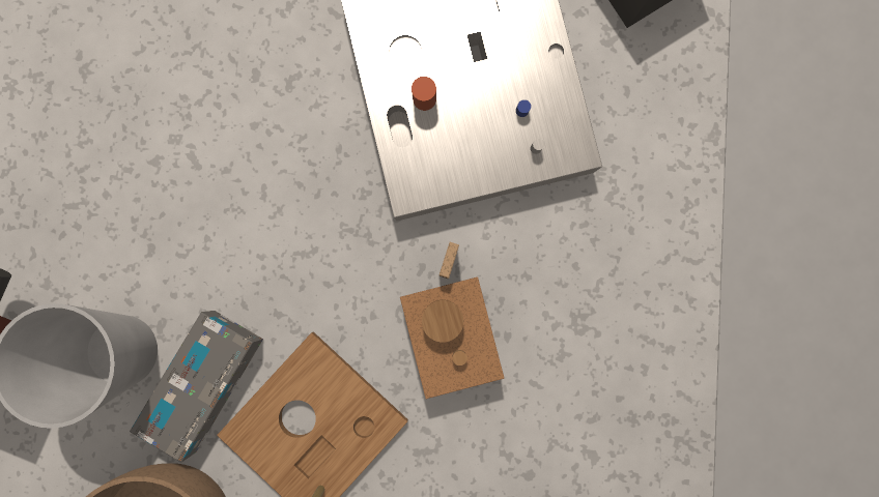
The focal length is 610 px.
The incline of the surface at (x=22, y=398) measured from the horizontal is 82 degrees.
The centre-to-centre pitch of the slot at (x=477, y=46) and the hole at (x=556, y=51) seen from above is 68 mm.
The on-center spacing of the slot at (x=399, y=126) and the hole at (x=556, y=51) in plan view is 149 mm.
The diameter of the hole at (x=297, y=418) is 32 mm.
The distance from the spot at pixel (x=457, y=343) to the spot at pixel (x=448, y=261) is 71 mm.
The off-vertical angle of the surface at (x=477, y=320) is 90 degrees.
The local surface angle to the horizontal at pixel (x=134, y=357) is 82 degrees.
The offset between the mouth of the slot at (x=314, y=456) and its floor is 5 mm.
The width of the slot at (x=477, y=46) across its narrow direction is 12 mm.
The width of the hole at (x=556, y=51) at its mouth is 13 mm.
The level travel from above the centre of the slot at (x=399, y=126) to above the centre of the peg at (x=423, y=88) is 32 mm.
